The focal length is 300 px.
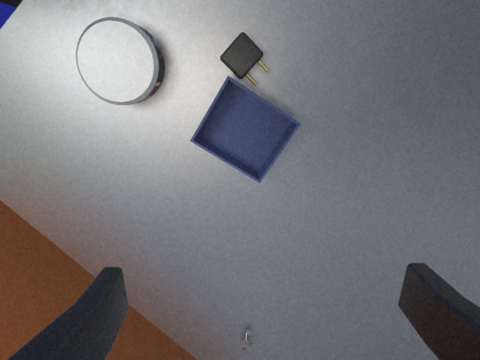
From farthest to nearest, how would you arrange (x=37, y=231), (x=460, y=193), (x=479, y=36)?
(x=37, y=231) → (x=460, y=193) → (x=479, y=36)

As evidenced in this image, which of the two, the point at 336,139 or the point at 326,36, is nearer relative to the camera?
the point at 326,36

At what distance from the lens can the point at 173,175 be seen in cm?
37.7

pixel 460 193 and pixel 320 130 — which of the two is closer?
pixel 320 130

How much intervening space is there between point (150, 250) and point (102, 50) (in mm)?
255

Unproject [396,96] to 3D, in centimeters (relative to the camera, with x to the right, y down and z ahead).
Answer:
(18.2, -9.7, 34.4)

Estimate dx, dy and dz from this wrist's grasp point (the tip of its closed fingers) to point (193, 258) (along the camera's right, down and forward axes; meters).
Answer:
(-0.074, 0.073, 0.315)

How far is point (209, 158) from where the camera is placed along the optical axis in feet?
1.211

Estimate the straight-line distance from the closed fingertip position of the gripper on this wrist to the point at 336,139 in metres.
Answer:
0.295

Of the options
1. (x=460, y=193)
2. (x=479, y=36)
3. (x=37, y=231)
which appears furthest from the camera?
(x=37, y=231)

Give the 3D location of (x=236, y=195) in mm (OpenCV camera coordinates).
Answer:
(-5, 20, 385)

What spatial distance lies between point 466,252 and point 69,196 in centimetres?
54.3

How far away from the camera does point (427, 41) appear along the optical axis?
0.325 m

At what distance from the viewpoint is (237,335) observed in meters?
0.460

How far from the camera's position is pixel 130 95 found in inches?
12.25

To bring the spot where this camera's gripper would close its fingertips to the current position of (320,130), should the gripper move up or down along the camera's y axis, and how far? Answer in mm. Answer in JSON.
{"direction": "up", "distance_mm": 96}

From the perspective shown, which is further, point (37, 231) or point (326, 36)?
point (37, 231)

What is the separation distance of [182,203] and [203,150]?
7.8 cm

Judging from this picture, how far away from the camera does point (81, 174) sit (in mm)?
377

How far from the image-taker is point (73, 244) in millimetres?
409

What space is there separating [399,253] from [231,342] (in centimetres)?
28.6

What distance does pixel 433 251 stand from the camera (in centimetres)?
41.0

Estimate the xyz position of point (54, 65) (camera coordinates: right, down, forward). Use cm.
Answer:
(-21.0, -13.0, 33.5)

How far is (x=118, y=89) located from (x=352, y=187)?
301mm

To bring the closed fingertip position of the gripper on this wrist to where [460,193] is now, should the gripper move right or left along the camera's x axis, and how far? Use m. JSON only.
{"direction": "right", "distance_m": 0.277}

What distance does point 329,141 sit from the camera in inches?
14.22

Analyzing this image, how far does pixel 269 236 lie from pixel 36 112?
1.070ft
